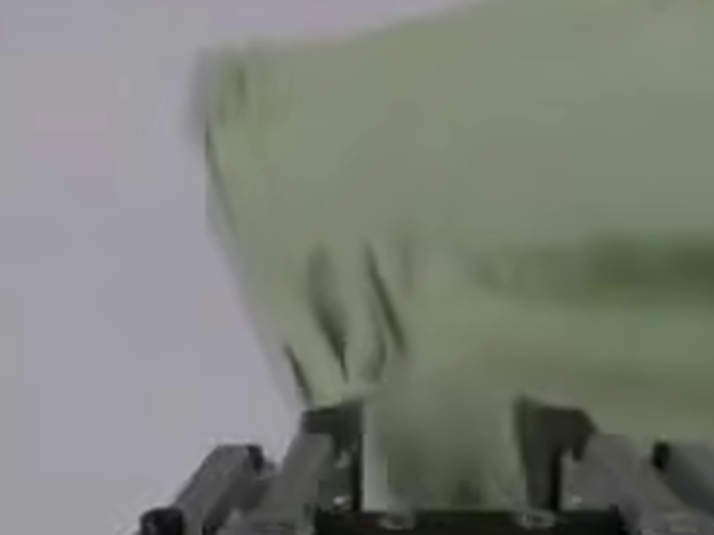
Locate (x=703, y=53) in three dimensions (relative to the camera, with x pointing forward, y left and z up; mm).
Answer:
(443, -165, 102)

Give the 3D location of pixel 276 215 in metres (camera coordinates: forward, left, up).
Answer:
(0.400, 0.034, 0.022)

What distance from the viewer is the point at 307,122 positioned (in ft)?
1.461

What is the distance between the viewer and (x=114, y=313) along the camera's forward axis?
376mm

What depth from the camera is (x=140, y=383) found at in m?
0.350

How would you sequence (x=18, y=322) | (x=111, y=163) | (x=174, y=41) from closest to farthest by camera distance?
1. (x=18, y=322)
2. (x=111, y=163)
3. (x=174, y=41)

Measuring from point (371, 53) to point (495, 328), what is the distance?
200mm

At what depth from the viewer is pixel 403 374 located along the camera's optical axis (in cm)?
32.4

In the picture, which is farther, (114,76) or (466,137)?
(114,76)

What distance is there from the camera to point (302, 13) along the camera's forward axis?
0.522 metres

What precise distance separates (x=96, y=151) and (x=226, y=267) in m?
0.111

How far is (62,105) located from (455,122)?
202 millimetres

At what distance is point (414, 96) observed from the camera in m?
0.450

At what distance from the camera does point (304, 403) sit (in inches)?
13.15

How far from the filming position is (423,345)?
0.331 metres

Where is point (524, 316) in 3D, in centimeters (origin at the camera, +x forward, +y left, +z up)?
(33.7, -5.9, -1.7)

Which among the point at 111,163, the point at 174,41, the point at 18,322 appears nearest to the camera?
the point at 18,322

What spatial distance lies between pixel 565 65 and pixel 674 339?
17.8 centimetres

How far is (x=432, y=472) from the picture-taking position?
297 mm

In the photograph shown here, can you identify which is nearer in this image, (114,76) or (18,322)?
(18,322)

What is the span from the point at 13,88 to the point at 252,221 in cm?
18.7

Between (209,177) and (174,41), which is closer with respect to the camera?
(209,177)

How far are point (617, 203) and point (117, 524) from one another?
217 mm
